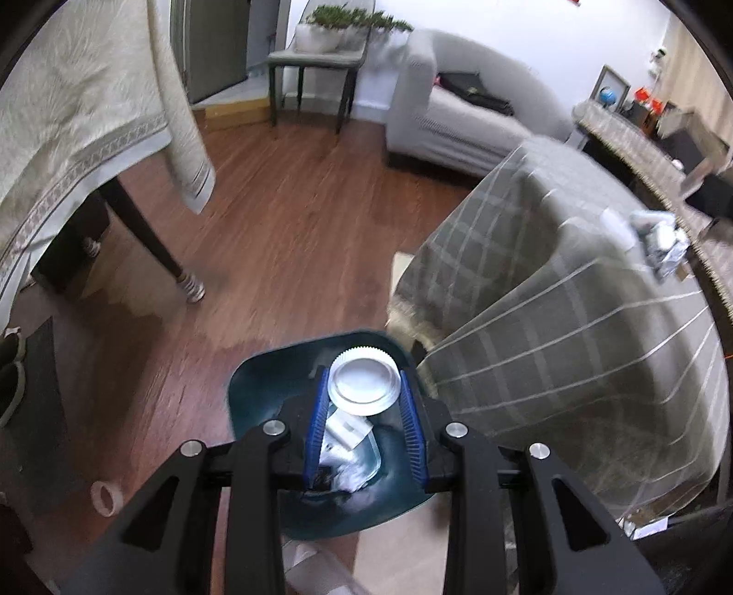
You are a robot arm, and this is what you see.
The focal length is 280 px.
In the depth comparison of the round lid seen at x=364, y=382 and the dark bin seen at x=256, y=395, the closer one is the round lid.
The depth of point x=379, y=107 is 1.36 meters.
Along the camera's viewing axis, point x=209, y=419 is 0.48 meters out.
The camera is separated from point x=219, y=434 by 0.47 meters.
